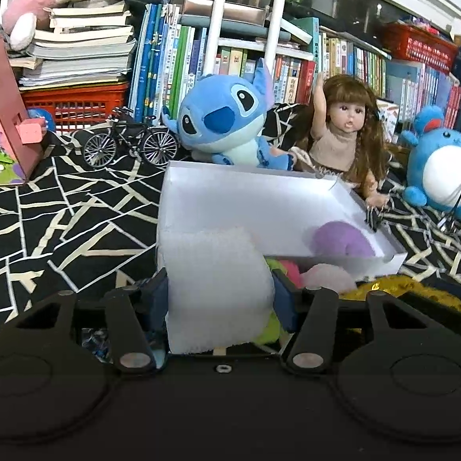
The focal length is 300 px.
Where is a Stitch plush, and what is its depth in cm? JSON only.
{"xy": [225, 117], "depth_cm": 42.5}
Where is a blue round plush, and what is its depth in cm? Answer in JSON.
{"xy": [450, 168], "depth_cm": 46.9}
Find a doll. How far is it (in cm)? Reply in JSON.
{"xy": [344, 128], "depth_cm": 48.9}
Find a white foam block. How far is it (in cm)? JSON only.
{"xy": [215, 286], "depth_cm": 13.4}
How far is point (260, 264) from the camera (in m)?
0.15
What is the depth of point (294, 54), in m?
0.52
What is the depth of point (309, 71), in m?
0.53
